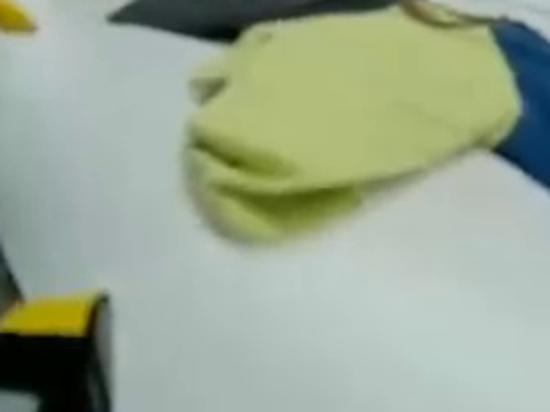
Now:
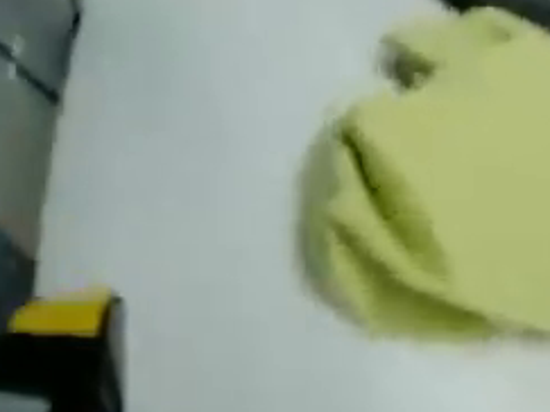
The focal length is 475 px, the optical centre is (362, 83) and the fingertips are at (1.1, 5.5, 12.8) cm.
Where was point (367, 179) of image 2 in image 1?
[221, 154]
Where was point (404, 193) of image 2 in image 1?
[250, 151]
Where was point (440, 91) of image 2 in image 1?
[240, 87]
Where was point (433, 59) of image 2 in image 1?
[225, 75]
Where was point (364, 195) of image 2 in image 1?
[224, 162]
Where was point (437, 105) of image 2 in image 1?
[243, 95]
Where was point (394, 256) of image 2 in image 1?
[266, 184]
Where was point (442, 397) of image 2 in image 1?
[343, 258]
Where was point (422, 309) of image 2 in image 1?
[304, 205]
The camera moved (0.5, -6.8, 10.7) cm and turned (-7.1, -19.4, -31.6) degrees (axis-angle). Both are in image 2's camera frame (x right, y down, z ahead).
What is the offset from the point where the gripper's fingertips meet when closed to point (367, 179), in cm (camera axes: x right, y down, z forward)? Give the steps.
In image 1: (221, 154)
Lens distortion: small
Without the rotation = (221, 154) rotated by (7.1, 19.4, 31.6) degrees = (379, 57)
Disparity in y = 57 - 179 = -122 px
Pixels from centre = 57 - 83 = -26 px
Depth = (focal length × move down - pixels from centre × move ahead) / disparity = (475 × (-6.8) - (-26) × 10.7) / (-122) = (-3230 - (-278.2)) / (-122) = -2951.8 / (-122) = 24.2 cm
Right of the camera = (x - centre x) × depth / focal length = (367 - 362) × 24.2 / 475 = 0.3 cm
Down from the camera = (y - centre y) × depth / focal length = (179 - 83) × 24.2 / 475 = 4.9 cm
From the fingertips = (right, down, depth) - fingertips = (0.3, 4.9, 24.2) - (1.1, 5.5, 12.8) = (-0.8, -0.6, 11.4) cm
If I closed now, would that point be between the fingertips? no
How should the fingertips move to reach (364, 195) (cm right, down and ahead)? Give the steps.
In image 1: (224, 162)
Lens distortion: small
Without the rotation = (224, 162) rotated by (7.1, 19.4, 31.6) degrees = (377, 65)
Disparity in y = 65 - 195 = -130 px
Pixels from centre = 65 - 83 = -18 px
Depth = (focal length × move down - pixels from centre × move ahead) / disparity = (475 × (-6.8) - (-18) × 10.7) / (-130) = (-3230 - (-192.6)) / (-130) = -3037.4 / (-130) = 23.4 cm
Right of the camera = (x - centre x) × depth / focal length = (364 - 362) × 23.4 / 475 = 0.1 cm
Down from the camera = (y - centre y) × depth / focal length = (195 - 83) × 23.4 / 475 = 5.5 cm
From the fingertips = (right, down, depth) - fingertips = (0.1, 5.5, 23.4) - (1.1, 5.5, 12.8) = (-1.0, 0.0, 10.6) cm
If I closed now, would that point be between the fingertips? no
